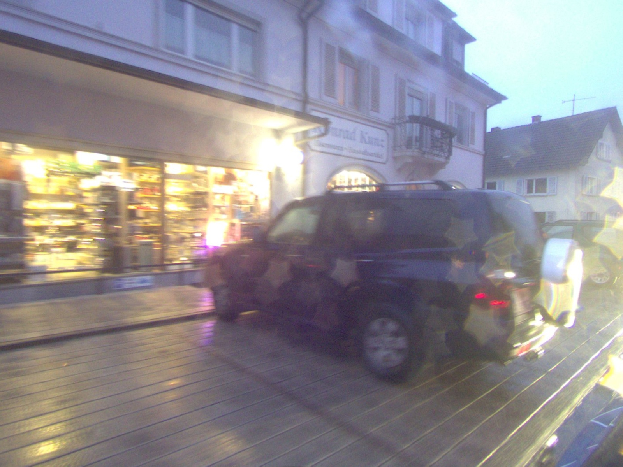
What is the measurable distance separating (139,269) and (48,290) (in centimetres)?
167

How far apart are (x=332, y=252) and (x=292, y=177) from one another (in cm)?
534

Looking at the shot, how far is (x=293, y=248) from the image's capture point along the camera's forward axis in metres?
4.72

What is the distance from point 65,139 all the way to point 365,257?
219 inches

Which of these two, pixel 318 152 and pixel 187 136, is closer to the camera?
pixel 187 136

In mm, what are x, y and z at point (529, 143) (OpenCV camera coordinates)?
(17848, -7169, 32572)

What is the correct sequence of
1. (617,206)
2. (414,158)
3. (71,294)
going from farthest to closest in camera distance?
(617,206) > (414,158) > (71,294)

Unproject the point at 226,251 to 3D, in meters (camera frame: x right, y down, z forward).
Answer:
(-1.22, 0.24, 5.51)

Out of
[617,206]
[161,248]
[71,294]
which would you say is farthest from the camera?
[617,206]

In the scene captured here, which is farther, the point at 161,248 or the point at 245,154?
the point at 245,154

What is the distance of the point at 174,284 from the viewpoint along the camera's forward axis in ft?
25.1

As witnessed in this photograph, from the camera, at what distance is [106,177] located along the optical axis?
728 centimetres

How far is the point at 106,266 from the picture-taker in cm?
713

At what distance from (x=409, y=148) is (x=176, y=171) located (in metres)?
8.01

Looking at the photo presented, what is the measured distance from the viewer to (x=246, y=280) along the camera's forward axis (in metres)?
5.25

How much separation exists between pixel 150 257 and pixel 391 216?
5.54 meters

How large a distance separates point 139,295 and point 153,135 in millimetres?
2962

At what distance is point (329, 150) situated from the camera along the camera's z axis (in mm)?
10926

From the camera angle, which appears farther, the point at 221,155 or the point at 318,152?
the point at 318,152

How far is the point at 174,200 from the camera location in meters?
9.32

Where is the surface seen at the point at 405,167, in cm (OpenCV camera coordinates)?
(330, -224, 1378)

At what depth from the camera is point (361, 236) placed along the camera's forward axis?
424cm

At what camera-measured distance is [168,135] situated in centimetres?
758
